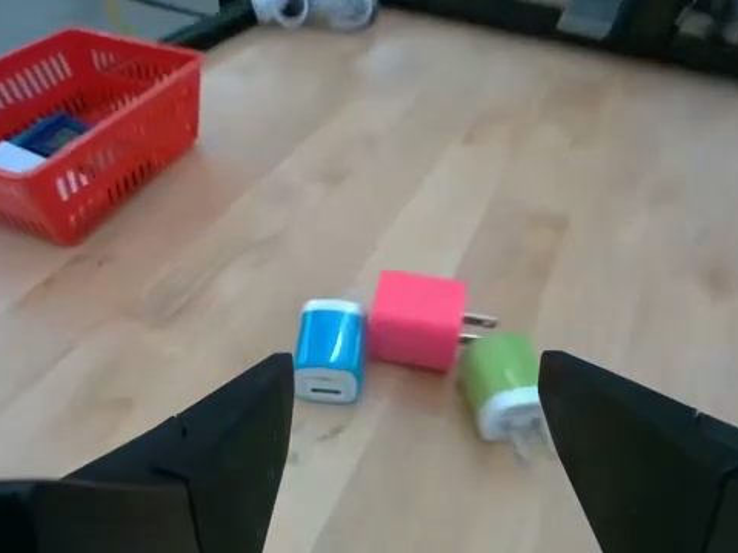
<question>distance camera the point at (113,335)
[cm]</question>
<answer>about 23.5 centimeters</answer>
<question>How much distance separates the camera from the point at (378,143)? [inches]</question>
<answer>about 14.2 inches</answer>
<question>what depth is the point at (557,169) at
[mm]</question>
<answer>about 347 millimeters</answer>
